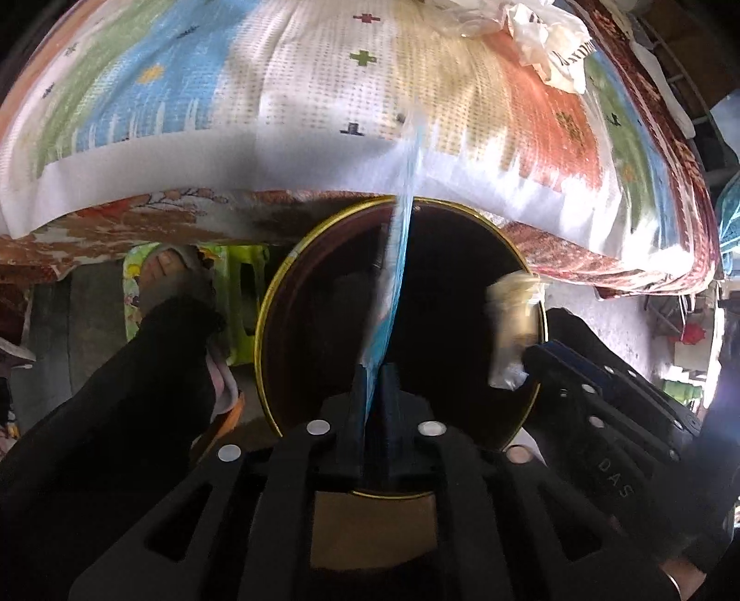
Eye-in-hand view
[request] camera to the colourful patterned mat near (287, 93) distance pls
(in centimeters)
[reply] It's about 12.1 cm away.
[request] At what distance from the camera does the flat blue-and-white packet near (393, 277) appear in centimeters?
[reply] 12.2 cm from the camera.
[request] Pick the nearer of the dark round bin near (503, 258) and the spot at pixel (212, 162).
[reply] That would be the spot at pixel (212, 162).
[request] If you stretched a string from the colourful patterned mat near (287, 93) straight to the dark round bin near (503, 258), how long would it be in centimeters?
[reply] roughly 20.8 cm
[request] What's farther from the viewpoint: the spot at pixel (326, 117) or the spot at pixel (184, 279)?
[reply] The farther one is the spot at pixel (184, 279).
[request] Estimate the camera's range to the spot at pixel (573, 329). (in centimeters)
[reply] Roughly 29.8 cm.
